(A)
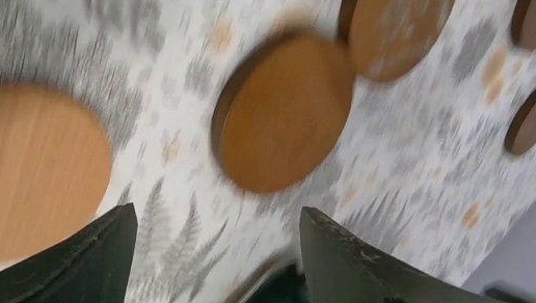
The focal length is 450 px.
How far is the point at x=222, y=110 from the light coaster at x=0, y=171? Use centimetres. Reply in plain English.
I get 11.5cm.
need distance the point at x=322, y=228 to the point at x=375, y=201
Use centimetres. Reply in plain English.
Close to 33.5cm.
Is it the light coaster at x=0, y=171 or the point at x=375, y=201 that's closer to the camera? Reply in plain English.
That's the light coaster at x=0, y=171.
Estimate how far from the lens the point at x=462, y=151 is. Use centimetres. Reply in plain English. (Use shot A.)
About 52.0cm.
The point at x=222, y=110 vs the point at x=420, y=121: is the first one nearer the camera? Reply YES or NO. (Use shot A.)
YES
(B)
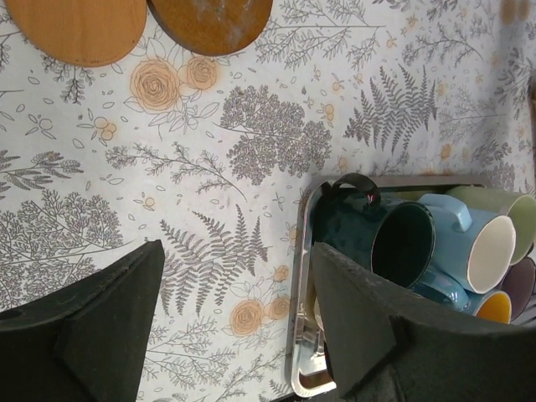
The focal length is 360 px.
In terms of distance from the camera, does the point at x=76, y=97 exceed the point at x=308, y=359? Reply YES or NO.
NO
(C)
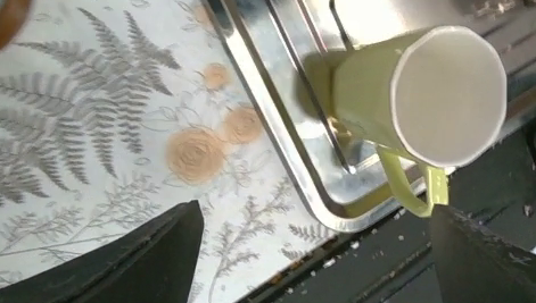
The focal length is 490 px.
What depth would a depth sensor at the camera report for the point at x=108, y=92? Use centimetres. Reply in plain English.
33.6cm.
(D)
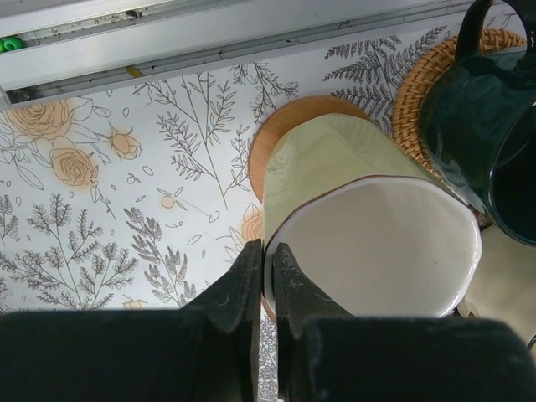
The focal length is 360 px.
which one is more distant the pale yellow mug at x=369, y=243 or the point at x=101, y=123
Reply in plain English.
The farther one is the point at x=101, y=123.
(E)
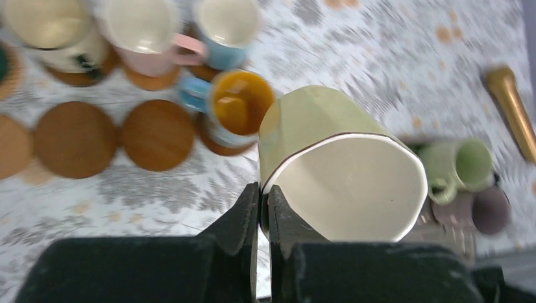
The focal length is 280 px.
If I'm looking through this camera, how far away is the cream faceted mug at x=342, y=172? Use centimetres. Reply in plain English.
Looks like 18.2cm.
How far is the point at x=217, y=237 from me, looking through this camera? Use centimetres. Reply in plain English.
The camera is 7.8cm from the point at x=217, y=237.
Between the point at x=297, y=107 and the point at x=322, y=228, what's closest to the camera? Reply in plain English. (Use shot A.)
The point at x=322, y=228 is closer.
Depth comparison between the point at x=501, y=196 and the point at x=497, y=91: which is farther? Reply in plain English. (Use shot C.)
The point at x=501, y=196 sits farther back.
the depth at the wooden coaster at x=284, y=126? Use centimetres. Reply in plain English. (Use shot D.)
Roughly 22.5cm.
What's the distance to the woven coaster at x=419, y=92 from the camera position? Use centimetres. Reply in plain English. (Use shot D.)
Maybe 22.2cm.
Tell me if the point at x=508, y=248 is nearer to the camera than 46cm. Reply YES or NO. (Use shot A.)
NO
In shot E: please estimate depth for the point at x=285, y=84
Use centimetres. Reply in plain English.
49.0cm, roughly.
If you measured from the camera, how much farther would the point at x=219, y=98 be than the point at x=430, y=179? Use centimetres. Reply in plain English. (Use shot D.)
Around 9.4cm, I think.
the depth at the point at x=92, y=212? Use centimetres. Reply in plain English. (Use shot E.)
39.5cm, roughly.
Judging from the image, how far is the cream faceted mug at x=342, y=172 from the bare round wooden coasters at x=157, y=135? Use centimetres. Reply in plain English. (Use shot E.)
Looks like 32.0cm.
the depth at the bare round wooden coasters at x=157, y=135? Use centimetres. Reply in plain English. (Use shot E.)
Close to 41.7cm.
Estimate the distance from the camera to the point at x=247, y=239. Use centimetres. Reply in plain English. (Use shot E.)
Roughly 7.7cm from the viewpoint.
